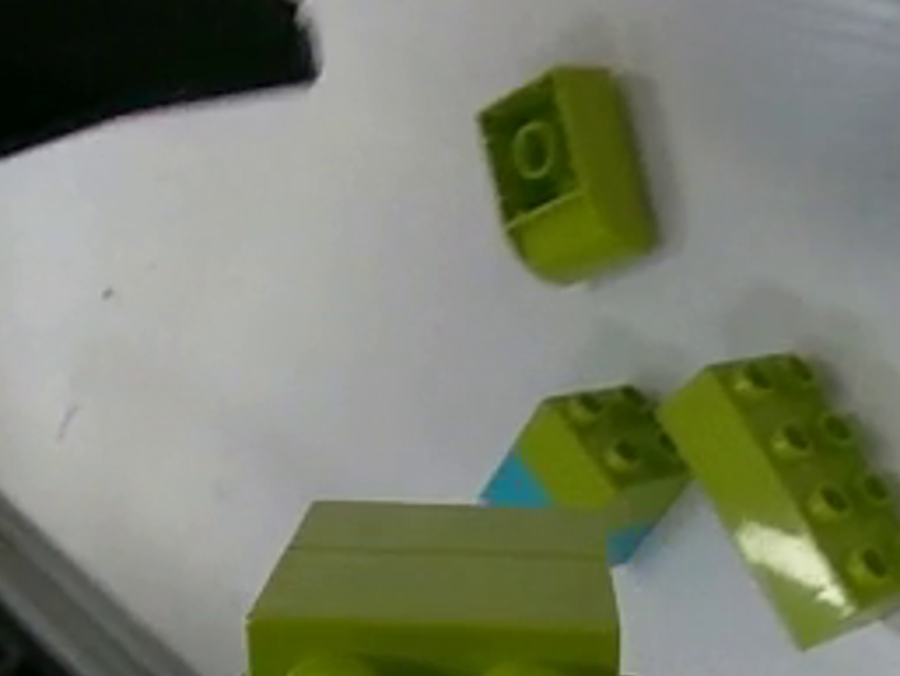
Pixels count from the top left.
The actual length of the lime green lego seen at (x=835, y=555) is close to 6.4 centimeters.
Measured from the camera, the closer of the lime green brick seen at (x=439, y=656) and the lime green lego seen at (x=835, y=555) is the lime green brick.
